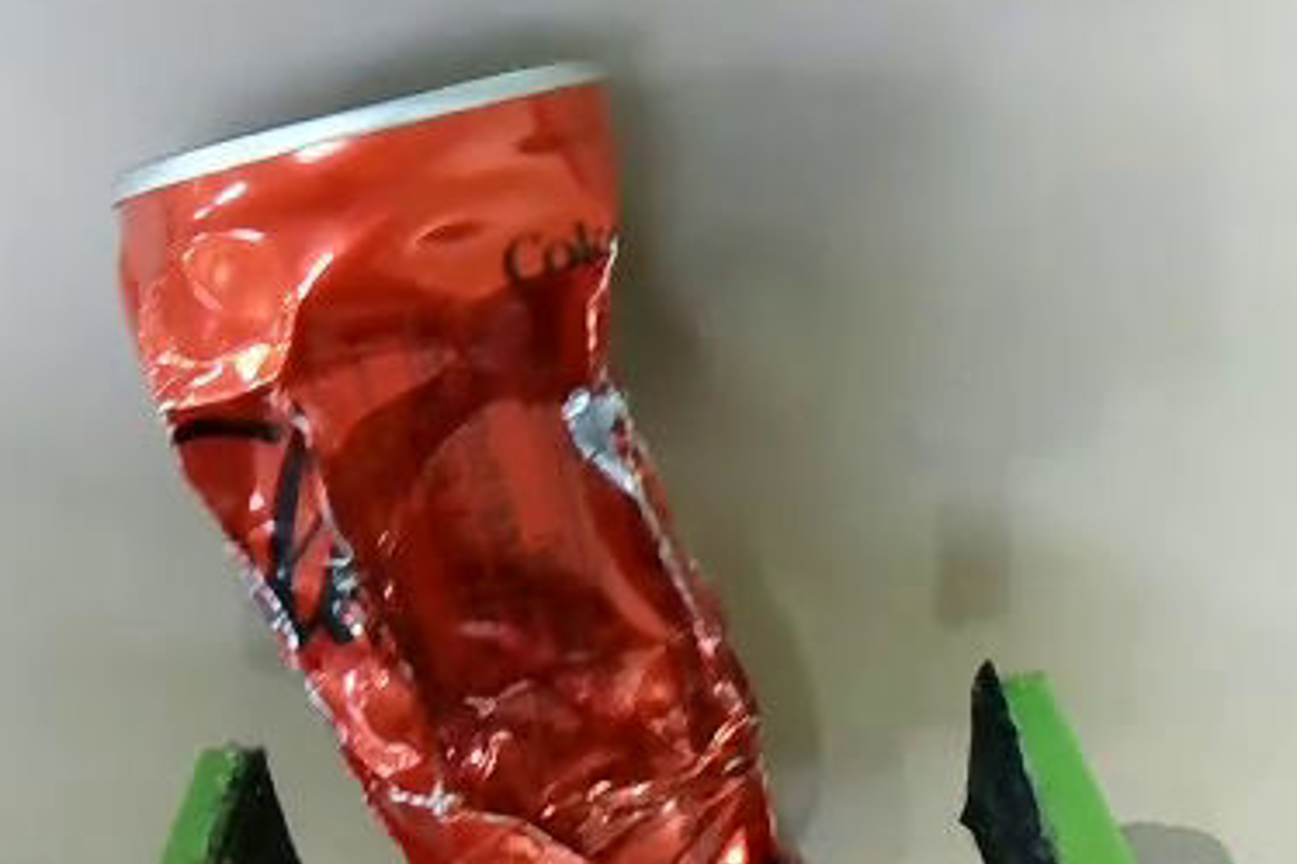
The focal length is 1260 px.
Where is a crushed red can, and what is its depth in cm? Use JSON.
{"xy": [365, 296], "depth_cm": 10.4}
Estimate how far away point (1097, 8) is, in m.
0.138
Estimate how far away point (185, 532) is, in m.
0.160
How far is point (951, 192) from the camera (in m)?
0.145
